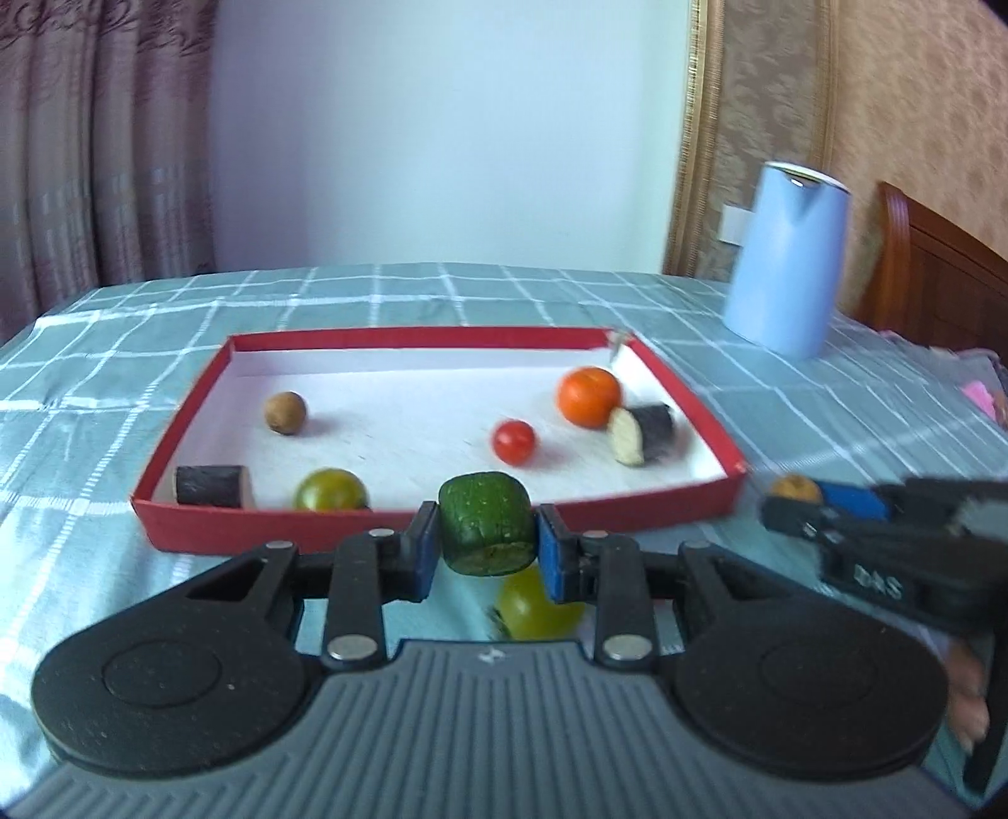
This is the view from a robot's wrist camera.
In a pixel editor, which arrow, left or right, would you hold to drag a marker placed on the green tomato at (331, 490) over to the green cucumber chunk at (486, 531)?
right
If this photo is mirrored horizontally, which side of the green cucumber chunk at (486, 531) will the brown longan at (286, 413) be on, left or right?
right
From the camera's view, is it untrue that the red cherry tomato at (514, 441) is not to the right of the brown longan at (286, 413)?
yes
